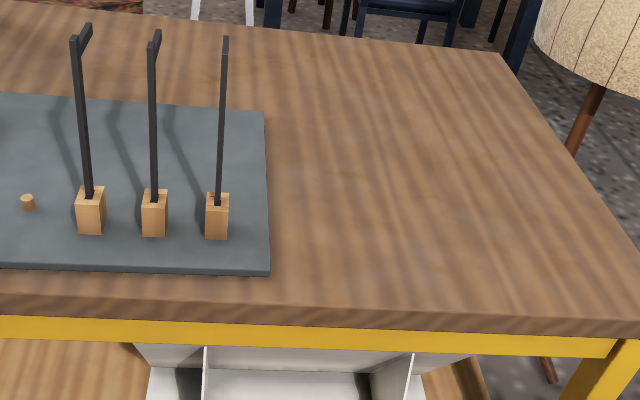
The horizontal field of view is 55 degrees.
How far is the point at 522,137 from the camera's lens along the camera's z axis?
81.7 centimetres

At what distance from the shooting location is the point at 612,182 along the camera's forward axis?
2.354m

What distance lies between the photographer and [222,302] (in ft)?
1.693

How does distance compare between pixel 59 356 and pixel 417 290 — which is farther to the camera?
pixel 59 356

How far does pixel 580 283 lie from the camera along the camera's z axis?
598mm

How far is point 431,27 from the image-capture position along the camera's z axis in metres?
3.401

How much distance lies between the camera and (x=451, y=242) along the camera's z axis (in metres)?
0.620

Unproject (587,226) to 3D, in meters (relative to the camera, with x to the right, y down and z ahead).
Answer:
(0.297, 0.029, 0.676)

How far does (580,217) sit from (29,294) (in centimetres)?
56.7

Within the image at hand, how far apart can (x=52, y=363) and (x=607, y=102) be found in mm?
2799

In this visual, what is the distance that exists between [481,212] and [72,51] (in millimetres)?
439

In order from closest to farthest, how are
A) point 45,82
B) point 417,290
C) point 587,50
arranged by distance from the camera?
point 417,290
point 45,82
point 587,50

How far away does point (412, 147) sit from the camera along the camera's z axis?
0.757 metres

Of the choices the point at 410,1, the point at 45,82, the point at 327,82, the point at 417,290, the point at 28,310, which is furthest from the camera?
the point at 410,1

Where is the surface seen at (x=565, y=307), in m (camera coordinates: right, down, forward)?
(0.229, 0.100, 0.568)

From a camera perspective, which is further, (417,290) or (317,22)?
(317,22)

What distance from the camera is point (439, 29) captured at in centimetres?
339.4

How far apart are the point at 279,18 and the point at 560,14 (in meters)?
1.694

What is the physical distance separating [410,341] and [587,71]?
0.758 m

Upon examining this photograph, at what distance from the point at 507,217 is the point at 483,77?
0.360 metres

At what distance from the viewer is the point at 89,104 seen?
2.333 ft

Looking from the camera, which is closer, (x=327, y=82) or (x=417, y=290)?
(x=417, y=290)

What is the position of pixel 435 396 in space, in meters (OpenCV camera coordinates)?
(0.180, 0.307, 0.951)
